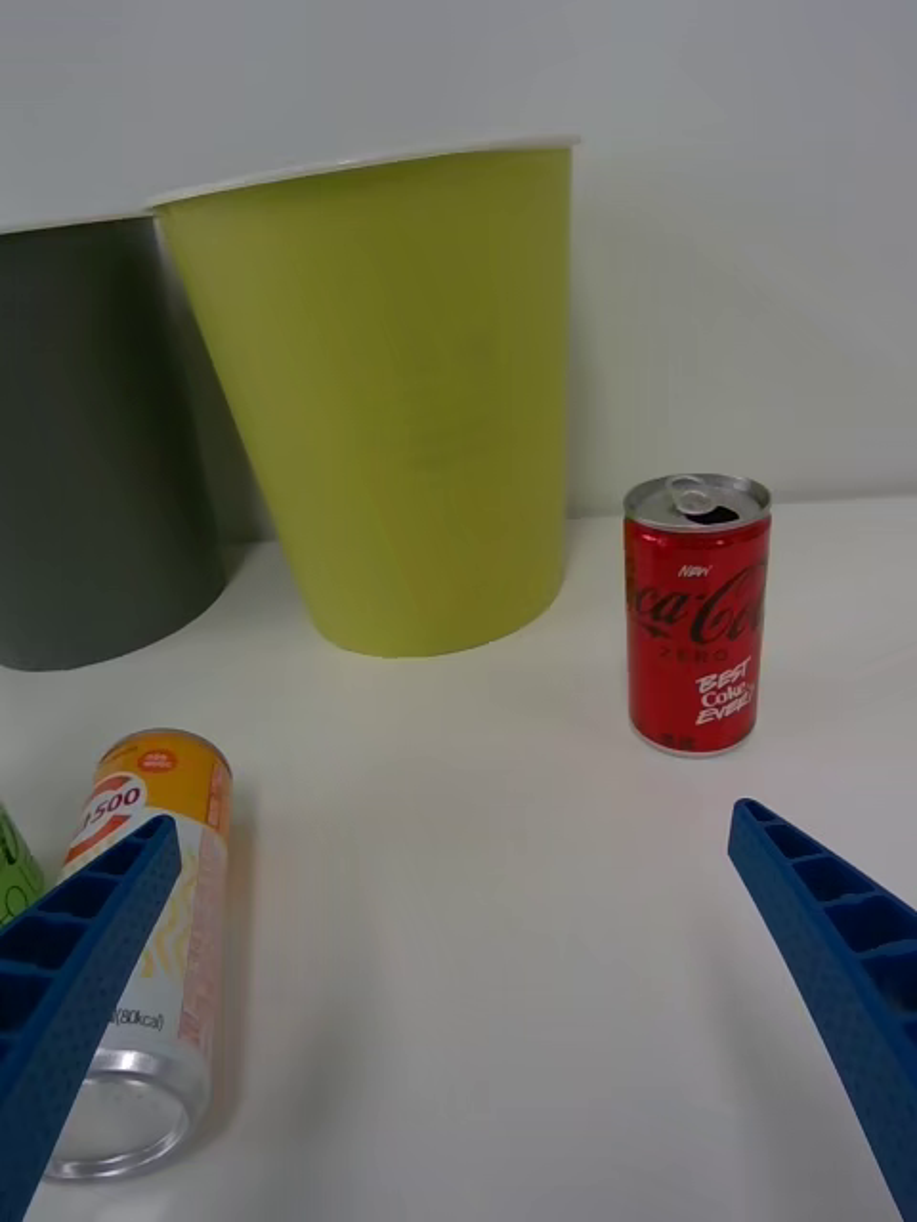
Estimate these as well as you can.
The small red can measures 4.9 cm across.
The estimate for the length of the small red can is 11.1 cm.
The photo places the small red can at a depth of 26.9 cm.
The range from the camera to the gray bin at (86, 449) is 39.0 cm.
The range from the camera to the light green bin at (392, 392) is 32.3 cm.
